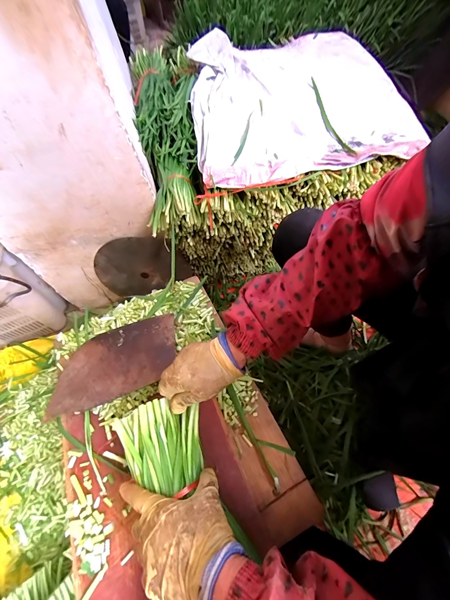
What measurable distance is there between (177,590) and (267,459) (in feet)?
0.654

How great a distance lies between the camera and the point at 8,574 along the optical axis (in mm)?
566

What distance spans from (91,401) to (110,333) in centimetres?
12.9

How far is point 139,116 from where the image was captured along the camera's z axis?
0.632 metres

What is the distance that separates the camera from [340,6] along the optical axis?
840mm

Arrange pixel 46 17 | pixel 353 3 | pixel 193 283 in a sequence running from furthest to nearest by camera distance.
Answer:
1. pixel 353 3
2. pixel 193 283
3. pixel 46 17

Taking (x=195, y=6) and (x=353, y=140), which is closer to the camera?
(x=353, y=140)

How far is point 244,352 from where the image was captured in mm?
335

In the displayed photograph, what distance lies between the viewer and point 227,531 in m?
0.267

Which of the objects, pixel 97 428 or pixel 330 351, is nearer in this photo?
pixel 97 428

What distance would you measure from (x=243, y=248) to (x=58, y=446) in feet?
2.187

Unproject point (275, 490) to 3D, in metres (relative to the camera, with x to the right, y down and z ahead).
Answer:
(0.073, 0.278, 0.389)

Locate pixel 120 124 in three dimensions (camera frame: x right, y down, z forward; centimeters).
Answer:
(-18.3, -30.8, 46.6)

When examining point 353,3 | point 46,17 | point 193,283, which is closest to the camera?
point 46,17

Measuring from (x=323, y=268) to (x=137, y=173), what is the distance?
0.480m

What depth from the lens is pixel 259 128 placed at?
0.621 m

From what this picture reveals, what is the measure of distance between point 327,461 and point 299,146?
0.692m

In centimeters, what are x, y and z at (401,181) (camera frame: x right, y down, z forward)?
(16.3, -10.9, 24.5)

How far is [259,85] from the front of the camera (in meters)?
0.635

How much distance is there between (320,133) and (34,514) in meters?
1.090

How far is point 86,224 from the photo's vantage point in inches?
24.26

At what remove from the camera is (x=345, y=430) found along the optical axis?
0.558 m
